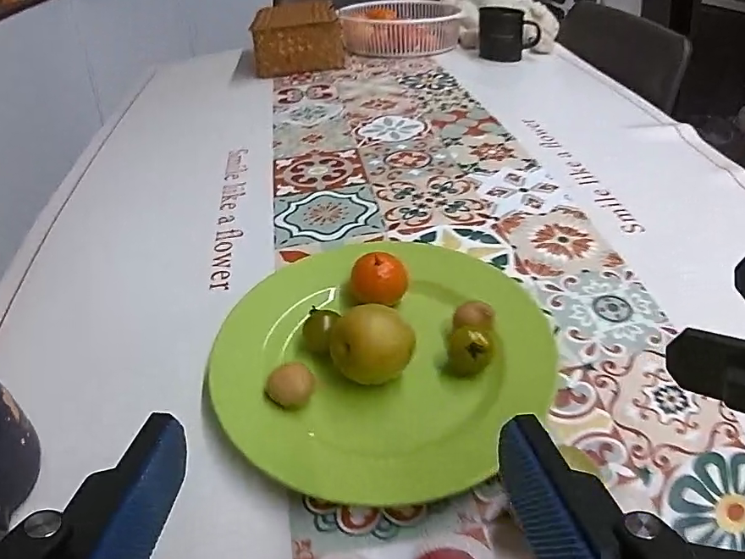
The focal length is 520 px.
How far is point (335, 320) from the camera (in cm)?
33.6
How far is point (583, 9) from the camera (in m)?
0.878
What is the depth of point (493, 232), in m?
0.446
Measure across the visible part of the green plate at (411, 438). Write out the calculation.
Real span: about 21.4 cm
Opposite edges: (207, 380), (555, 368)
Apparent span = sqrt((555 - 207)^2 + (380 - 368)^2) = 348 px
